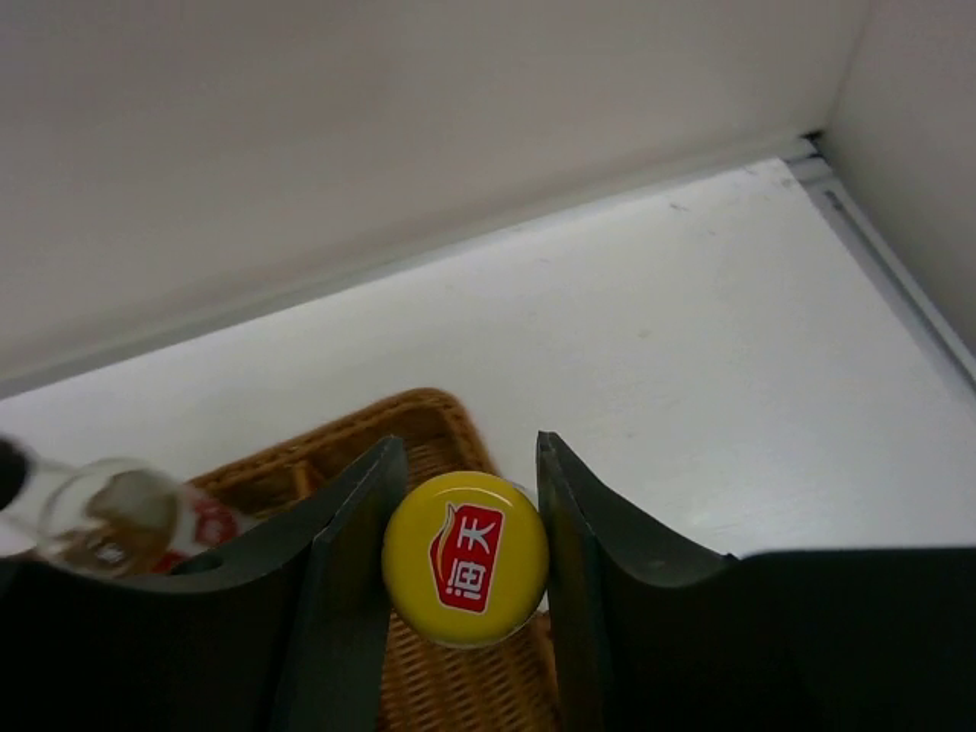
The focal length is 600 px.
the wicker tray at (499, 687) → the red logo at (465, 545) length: 0.323 meters
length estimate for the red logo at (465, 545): 0.018 meters
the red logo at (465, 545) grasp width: 0.011 meters
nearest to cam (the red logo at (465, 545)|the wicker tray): the red logo
